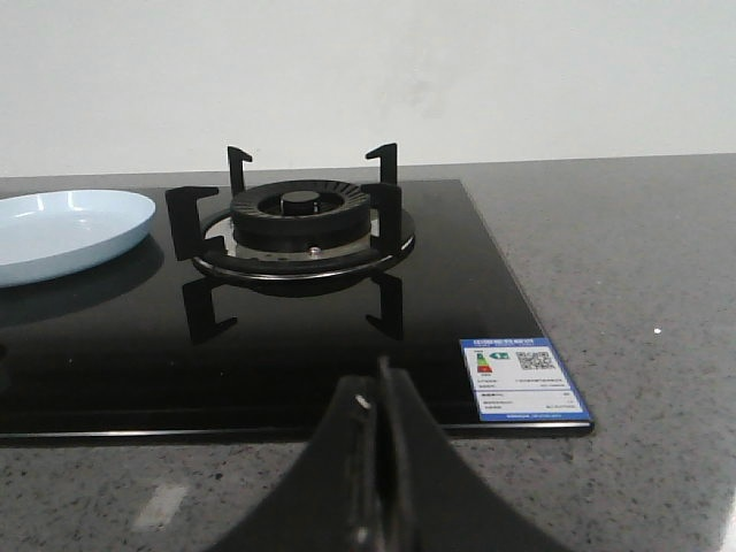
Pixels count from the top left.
Relative to the camera, the point at (x=345, y=265) sits at a depth of 37.9 cm.
Relative to the camera, the point at (x=683, y=354) sits at a depth of 29.2 cm.
Relative to the camera, the point at (x=255, y=378) sits at a depth of 27.3 cm.
Relative to the camera, the point at (x=71, y=158) sits at a depth of 71.1 cm.
Relative to the camera, the point at (x=132, y=62) sits at a depth of 66.5 cm.
